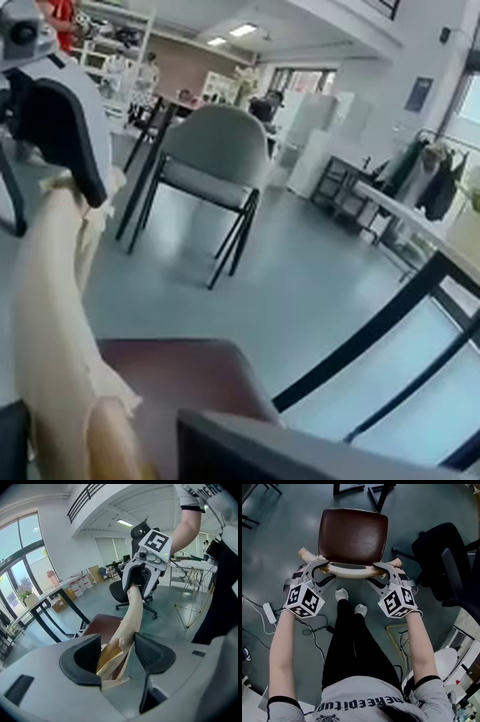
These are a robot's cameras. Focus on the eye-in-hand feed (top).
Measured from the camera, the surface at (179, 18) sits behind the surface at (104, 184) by five hundred fourteen centimetres.
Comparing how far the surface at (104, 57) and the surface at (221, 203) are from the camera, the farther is the surface at (104, 57).
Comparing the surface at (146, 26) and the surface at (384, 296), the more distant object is the surface at (146, 26).
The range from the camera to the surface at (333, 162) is five hundred nineteen centimetres.
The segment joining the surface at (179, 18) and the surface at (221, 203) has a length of five hundred fifty-three centimetres.
